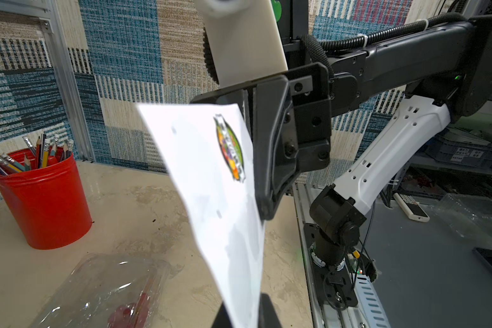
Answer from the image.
1. To slide the red-grape fruit box near (84, 310) toward the centre of the photo, which side of it should you push on, left or right?
left
2. Which border of the image, left or right, is farther from the red-grape fruit box near (84, 310)?
right
